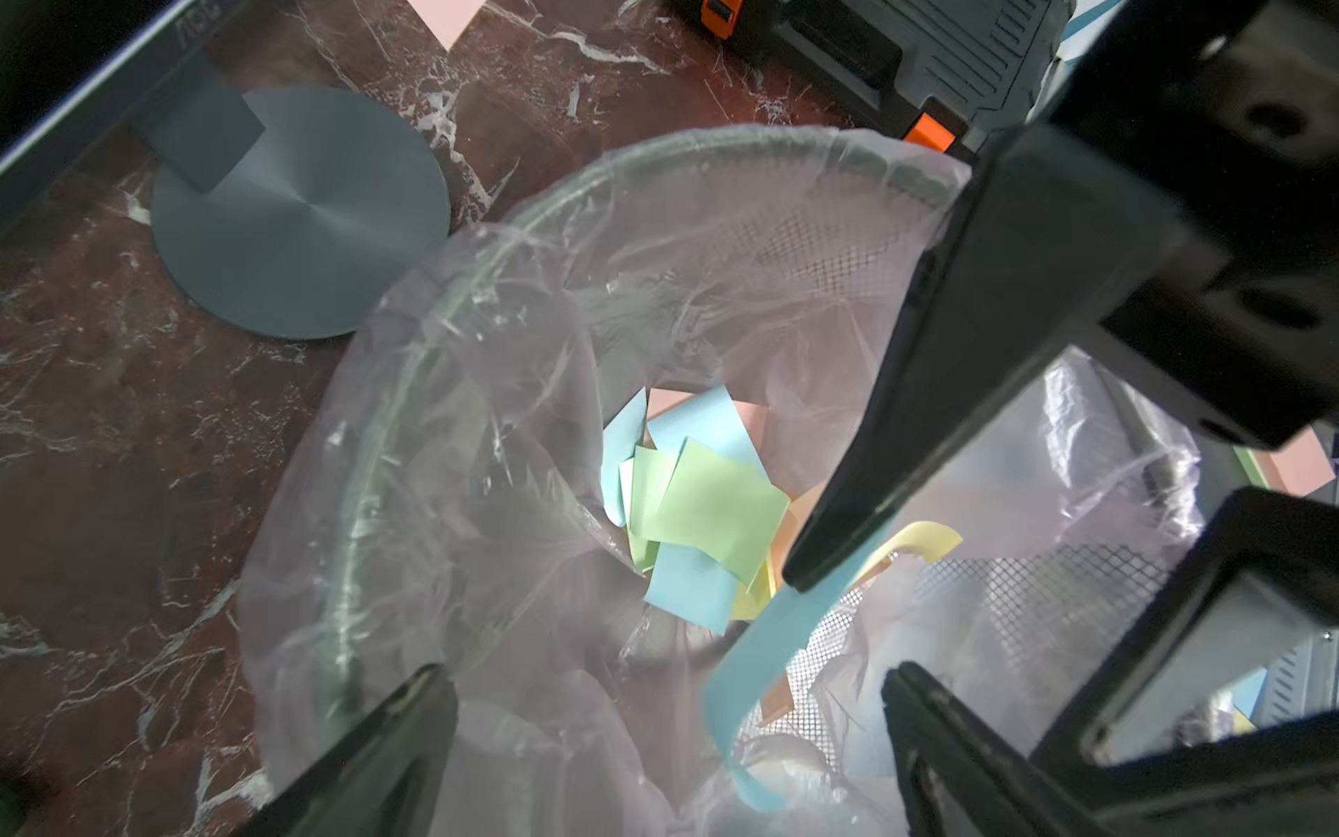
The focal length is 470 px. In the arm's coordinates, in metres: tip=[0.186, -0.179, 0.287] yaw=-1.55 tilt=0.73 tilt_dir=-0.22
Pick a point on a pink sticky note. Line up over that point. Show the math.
Pink sticky note: at (662, 399)
Where the gripper would land: (594, 574)
Error right in the picture ~ 0.031 m
Error up in the picture ~ 0.101 m
Picture right, in the arm's axes = (cos(yaw), sin(yaw)) = (cos(-1.55), sin(-1.55)) = (0.021, -1.000)
Picture up, in the arm's axes = (-sin(yaw), cos(yaw)) = (1.000, 0.021)
Move = error right * picture right + error up * picture up = 0.031 * (0.021, -1.000) + 0.101 * (1.000, 0.021) = (0.102, -0.029) m
Target = tip + move = (0.186, -0.179) + (0.102, -0.029) = (0.288, -0.208) m
Length of the move = sqrt(0.102**2 + (-0.029)**2) = 0.106 m
Already lined up (within 0.02 m)? 0.106 >= 0.02, so no
